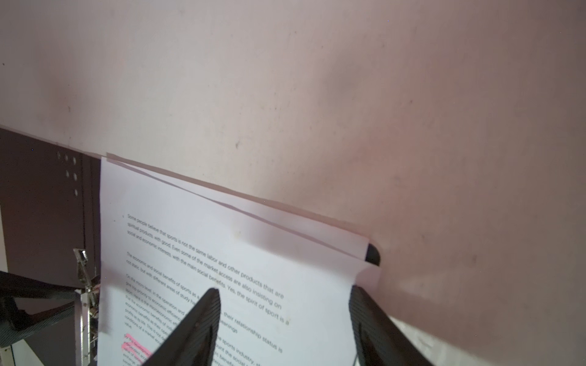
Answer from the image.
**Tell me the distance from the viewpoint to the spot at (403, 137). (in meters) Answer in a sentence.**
Seen from the camera, the spot at (403, 137) lies at a depth of 0.084 meters.

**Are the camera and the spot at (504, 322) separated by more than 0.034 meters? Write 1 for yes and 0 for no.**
1

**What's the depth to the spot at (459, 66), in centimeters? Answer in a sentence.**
In camera coordinates, the spot at (459, 66) has a depth of 7.5 centimeters.

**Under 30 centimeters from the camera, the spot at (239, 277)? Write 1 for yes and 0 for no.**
1

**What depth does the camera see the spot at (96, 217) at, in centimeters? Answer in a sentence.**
The spot at (96, 217) sits 18.8 centimeters from the camera.

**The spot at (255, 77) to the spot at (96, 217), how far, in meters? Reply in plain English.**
Straight-line distance, the spot at (255, 77) to the spot at (96, 217): 0.195 meters.

